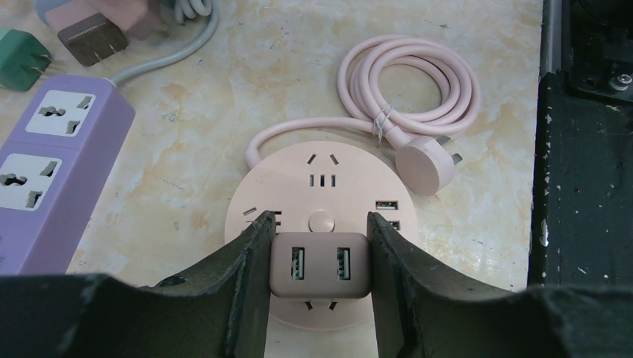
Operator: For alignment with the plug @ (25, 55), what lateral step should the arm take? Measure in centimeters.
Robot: 22.6 centimeters left
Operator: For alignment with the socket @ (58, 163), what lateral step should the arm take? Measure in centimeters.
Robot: 15.8 centimeters left
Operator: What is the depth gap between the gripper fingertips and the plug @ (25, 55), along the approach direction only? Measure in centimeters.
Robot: Roughly 14.7 centimeters
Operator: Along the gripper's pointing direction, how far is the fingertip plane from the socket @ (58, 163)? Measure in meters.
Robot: Roughly 0.049 meters
